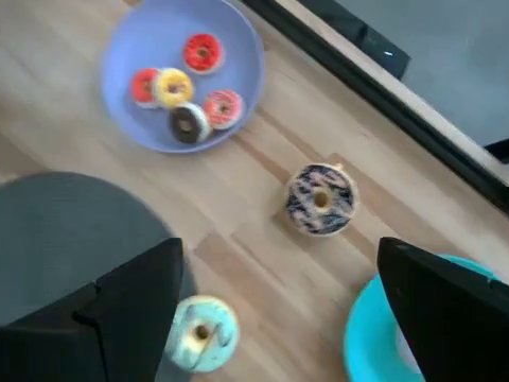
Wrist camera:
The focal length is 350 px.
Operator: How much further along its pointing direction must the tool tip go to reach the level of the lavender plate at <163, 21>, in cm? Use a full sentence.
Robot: The approach depth from the fingertips to the lavender plate at <163, 21> is about 37.7 cm.
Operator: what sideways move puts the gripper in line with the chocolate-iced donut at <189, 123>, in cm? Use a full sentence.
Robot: The off-center distance of the chocolate-iced donut at <189, 123> from the gripper centerline is 8.4 cm left.
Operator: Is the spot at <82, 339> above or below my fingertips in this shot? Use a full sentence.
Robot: The spot at <82, 339> appears below the fingertips in the shot.
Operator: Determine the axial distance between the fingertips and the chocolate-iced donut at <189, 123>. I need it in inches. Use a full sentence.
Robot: The approach depth from the fingertips to the chocolate-iced donut at <189, 123> is about 11.7 in.
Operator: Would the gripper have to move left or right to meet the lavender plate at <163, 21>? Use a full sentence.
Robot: To reach the lavender plate at <163, 21>, the hand has to go left.
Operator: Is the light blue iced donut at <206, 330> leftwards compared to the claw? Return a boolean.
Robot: True
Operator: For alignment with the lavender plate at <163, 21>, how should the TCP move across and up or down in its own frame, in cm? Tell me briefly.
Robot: Move the gripper 12.2 cm left and 10.4 cm up.
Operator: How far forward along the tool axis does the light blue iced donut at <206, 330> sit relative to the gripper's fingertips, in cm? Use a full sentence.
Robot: Looking down the gripper's axis, the fingertips are behind the light blue iced donut at <206, 330> by 21.1 cm.
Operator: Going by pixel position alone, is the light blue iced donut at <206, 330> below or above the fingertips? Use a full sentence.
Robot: The light blue iced donut at <206, 330> appears below the fingertips in the photo.
